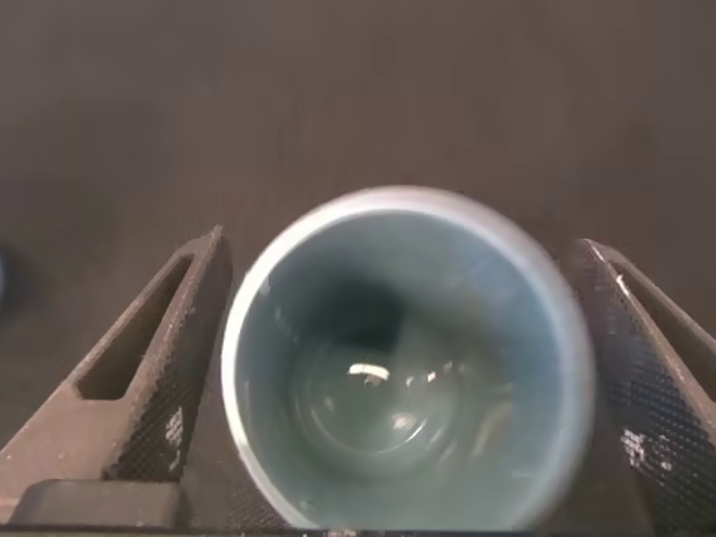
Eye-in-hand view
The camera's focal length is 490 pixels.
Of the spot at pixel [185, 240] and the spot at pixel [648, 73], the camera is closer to the spot at pixel [185, 240].
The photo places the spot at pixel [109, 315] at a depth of 0.19 m.
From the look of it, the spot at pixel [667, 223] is 0.22 m from the camera.
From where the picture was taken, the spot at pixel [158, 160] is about 0.21 m away.
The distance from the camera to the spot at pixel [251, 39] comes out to 0.23 m.
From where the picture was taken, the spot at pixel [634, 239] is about 0.22 m away.
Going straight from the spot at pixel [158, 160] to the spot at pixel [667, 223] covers 0.23 m.
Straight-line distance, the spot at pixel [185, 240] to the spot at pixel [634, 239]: 0.20 m.
